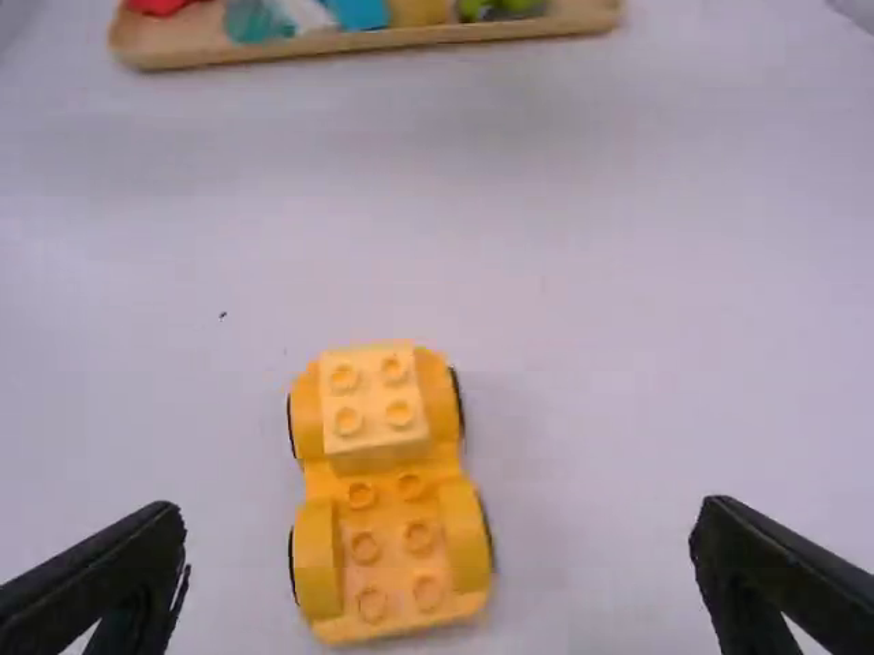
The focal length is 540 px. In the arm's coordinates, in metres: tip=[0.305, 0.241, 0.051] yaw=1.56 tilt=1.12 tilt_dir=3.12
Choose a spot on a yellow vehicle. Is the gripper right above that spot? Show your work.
Yellow vehicle: pixel (389, 534)
Where the gripper would land: (441, 614)
Error right in the image ≈ -0.015 m
Error up in the image ≈ 0.022 m
Image right, in the arm's axes = (cos(yaw), sin(yaw)) = (cos(1.56), sin(1.56)) = (0.011, 1.000)
Image up, in the arm's axes = (-sin(yaw), cos(yaw)) = (-1.000, 0.011)
Move = error right × image right + error up × image up = -0.015 × (0.011, 1.000) + 0.022 × (-1.000, 0.011) = (-0.022, -0.015) m
Goal = tip + move = (0.305, 0.241) + (-0.022, -0.015) = (0.283, 0.226) m
Length of the move = √((-0.022)² + (-0.015)²) = 0.027 m
Lined up (within 0.02 m)? 0.027 ≥ 0.02, so no
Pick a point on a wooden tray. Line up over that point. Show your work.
Wooden tray: pixel (343, 45)
Where the gripper would land: (441, 614)
Error right in the image ≈ -0.066 m
Error up in the image ≈ 0.360 m
Image right, in the arm's axes = (cos(yaw), sin(yaw)) = (cos(1.56), sin(1.56)) = (0.011, 1.000)
Image up, in the arm's axes = (-sin(yaw), cos(yaw)) = (-1.000, 0.011)
Move = error right × image right + error up × image up = -0.066 × (0.011, 1.000) + 0.360 × (-1.000, 0.011) = (-0.361, -0.062) m
Goal = tip + move = (0.305, 0.241) + (-0.361, -0.062) = (-0.056, 0.179) m
Length of the move = √((-0.361)² + (-0.062)²) = 0.366 m
Lined up before moving (within 0.02 m)? 0.366 ≥ 0.02, so no
